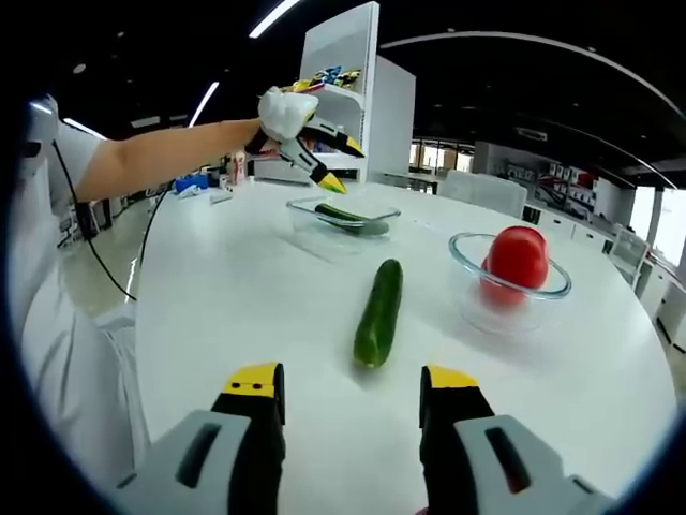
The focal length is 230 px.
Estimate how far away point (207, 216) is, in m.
0.550
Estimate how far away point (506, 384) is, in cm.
13.8
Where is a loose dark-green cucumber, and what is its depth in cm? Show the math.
Pixel: (379, 312)
Endpoints: (364, 309), (397, 317)
Span in pixels = sqrt((397 - 364)^2 + (317 - 309)^2) = 34 px
True span ≈ 2.9 cm
Depth = focal length * true span / span in pixels = 230 * 2.9 / 34 = 19.6 cm
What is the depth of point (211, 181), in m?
1.137
